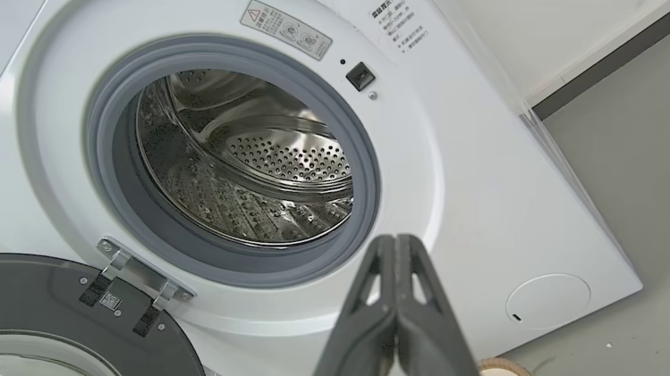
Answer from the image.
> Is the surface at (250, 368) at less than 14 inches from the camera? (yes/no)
No.
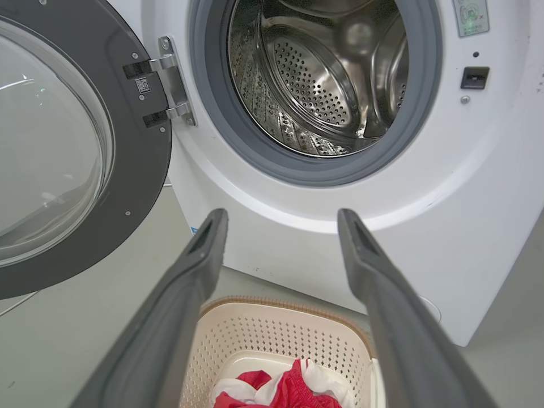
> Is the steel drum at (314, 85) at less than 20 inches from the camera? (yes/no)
No.
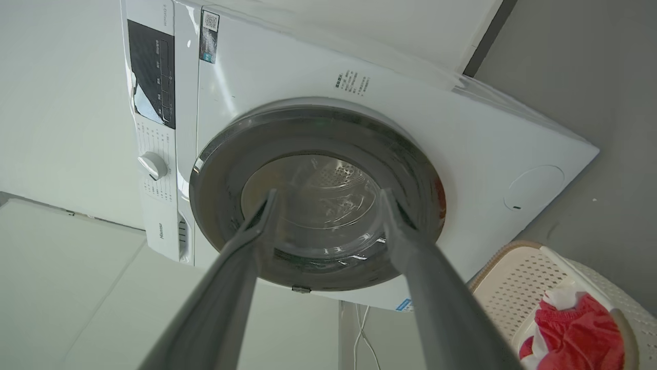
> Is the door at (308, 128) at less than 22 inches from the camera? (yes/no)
Yes.
